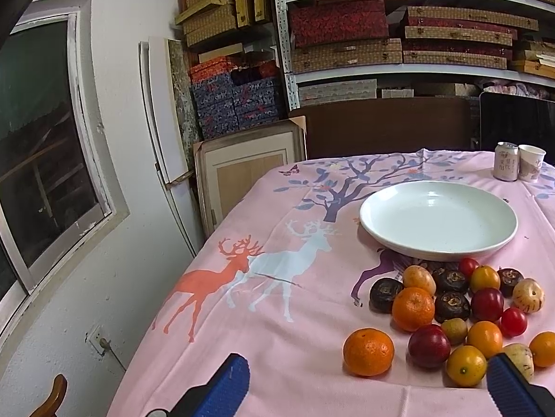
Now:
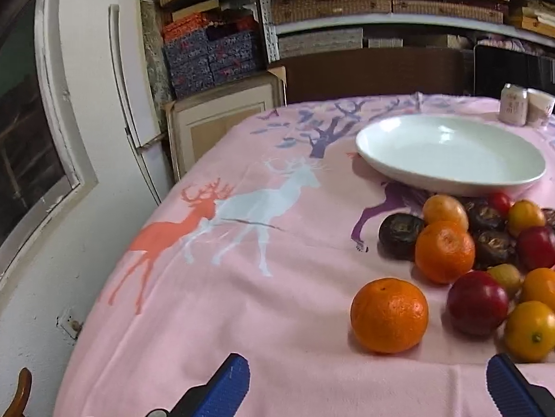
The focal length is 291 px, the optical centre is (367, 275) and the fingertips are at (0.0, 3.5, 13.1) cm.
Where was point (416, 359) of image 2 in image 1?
[385, 381]
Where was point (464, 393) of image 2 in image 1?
[410, 403]
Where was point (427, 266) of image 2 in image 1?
[399, 320]
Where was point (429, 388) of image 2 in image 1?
[388, 399]
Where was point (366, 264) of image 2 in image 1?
[359, 316]
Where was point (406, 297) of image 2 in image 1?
[376, 341]
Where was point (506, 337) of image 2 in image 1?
[447, 370]
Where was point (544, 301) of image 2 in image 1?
[477, 346]
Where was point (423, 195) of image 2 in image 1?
[409, 260]
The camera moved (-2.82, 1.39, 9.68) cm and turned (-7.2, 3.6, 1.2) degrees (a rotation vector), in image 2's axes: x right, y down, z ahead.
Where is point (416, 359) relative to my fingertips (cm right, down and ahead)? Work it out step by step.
Same point in image 1: (385, 381)
Lens distortion: small
With the camera's turn undone = (385, 381) rotated by (7.2, -3.6, -1.2) degrees = (368, 341)
Disparity in x = 368 - 416 = -48 px
Pixels from centre = 368 - 367 = 1 px
Depth = (focal length * move right - pixels from centre * move ahead) / disparity = (291 * (-2.82) - 1 * 9.68) / (-48) = (-820.62 - 9.68) / (-48) = -830.3 / (-48) = 17.3 cm
Right of the camera: about 3.1 cm
Down from the camera: about 5.2 cm
From the fingertips = (right, down, depth) - fingertips = (3.1, 5.2, 17.3) - (0.0, 3.5, 13.1) = (3.1, 1.7, 4.2) cm
Would the fingertips close on that exact spot? no
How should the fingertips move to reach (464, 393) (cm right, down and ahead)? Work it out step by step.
Same point in image 1: (410, 403)
Lens distortion: large, but it has little effect on this depth
With the camera's turn undone = (410, 403) rotated by (7.2, -3.6, -1.2) degrees = (392, 360)
Disparity in x = 392 - 464 = -72 px
Pixels from centre = 392 - 367 = 25 px
Depth = (focal length * move right - pixels from centre * move ahead) / disparity = (291 * (-2.82) - 25 * 9.68) / (-72) = (-820.62 - 242) / (-72) = -1062.62 / (-72) = 14.8 cm
Right of the camera: about 5.4 cm
Down from the camera: about 6.6 cm
From the fingertips = (right, down, depth) - fingertips = (5.4, 6.6, 14.8) - (0.0, 3.5, 13.1) = (5.4, 3.1, 1.7) cm
Would the fingertips close on that exact spot? no
